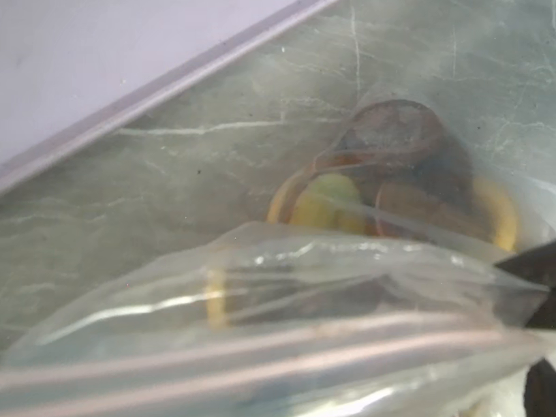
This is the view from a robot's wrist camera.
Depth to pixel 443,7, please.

around 16.6 cm

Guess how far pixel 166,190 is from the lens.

around 16.1 cm

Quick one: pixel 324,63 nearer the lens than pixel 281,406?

nope

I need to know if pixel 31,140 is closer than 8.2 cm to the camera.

nope

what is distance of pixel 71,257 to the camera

around 16.0 cm

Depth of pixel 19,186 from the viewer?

around 16.1 cm

